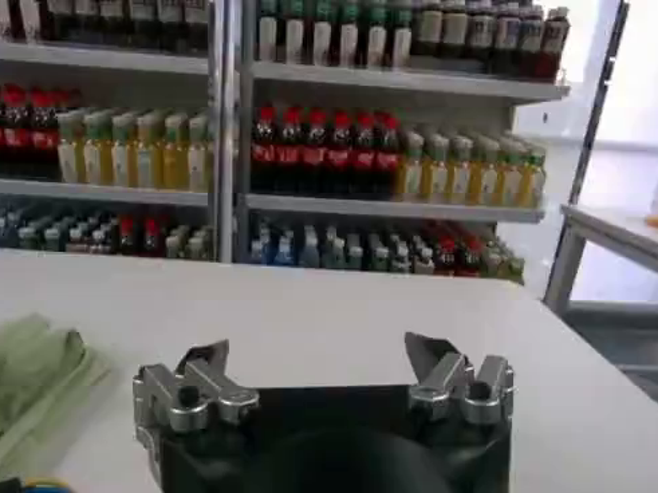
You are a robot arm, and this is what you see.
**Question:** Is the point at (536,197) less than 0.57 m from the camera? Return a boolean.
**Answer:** false

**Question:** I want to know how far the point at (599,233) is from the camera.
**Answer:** roughly 1.08 m

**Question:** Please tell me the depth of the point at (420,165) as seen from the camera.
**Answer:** roughly 1.30 m

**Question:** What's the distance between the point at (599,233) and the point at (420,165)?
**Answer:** roughly 0.49 m

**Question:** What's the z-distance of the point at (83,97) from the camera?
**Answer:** roughly 1.44 m

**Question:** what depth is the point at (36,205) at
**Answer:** roughly 1.45 m

